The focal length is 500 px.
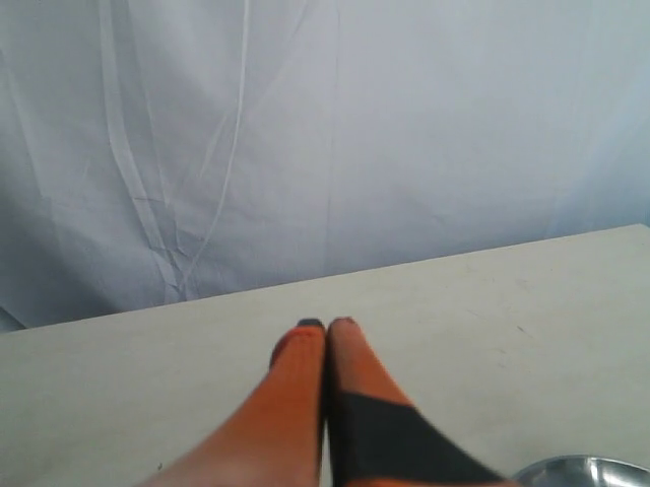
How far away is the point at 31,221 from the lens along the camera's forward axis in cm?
68.6

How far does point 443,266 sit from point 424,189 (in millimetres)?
157

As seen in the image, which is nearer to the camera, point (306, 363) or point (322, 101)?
point (306, 363)

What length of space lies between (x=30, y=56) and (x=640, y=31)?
0.915 meters

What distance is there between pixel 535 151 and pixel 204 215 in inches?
23.61

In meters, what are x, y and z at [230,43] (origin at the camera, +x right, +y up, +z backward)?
(-0.122, 0.231, -0.653)

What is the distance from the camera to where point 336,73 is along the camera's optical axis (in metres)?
0.726

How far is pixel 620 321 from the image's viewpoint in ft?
2.287

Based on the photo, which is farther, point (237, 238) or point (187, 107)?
point (237, 238)

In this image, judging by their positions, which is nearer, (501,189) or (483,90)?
(483,90)

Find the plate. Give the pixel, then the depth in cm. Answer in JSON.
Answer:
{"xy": [584, 472], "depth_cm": 47.5}

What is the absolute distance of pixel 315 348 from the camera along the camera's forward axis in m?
0.099

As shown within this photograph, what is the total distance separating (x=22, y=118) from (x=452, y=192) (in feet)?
2.206

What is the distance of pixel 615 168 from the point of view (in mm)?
1010

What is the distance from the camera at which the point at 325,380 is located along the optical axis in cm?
9.8

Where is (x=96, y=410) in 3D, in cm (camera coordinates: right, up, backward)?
(-22.8, -19.1, -50.8)

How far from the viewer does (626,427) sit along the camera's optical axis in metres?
0.535

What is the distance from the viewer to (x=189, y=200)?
755 mm
